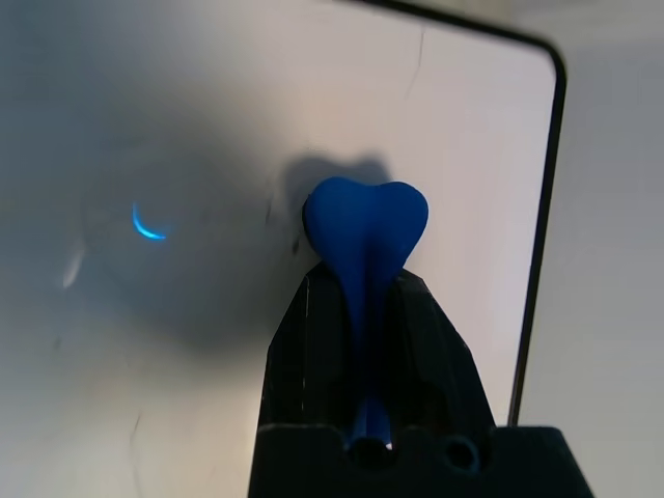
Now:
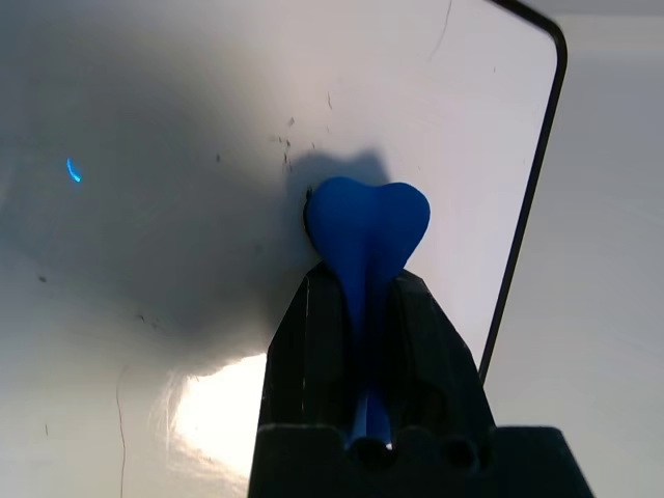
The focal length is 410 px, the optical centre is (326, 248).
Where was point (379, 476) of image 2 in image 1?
on the gripper
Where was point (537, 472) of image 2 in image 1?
on the gripper
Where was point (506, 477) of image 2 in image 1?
on the gripper
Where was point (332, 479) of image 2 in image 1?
on the gripper
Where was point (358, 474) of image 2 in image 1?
on the gripper
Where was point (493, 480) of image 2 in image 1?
on the gripper
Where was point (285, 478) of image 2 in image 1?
on the gripper
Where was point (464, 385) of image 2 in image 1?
on the gripper
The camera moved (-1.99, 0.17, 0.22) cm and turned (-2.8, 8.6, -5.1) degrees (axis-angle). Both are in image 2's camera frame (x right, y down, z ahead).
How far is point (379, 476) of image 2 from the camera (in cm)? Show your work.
Same point in image 1: it moves with the camera, so can't triangulate
Depth by eye ≈ 6.0 cm
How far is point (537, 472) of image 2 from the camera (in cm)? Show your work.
Same point in image 1: it moves with the camera, so can't triangulate
Depth by eye ≈ 6.0 cm
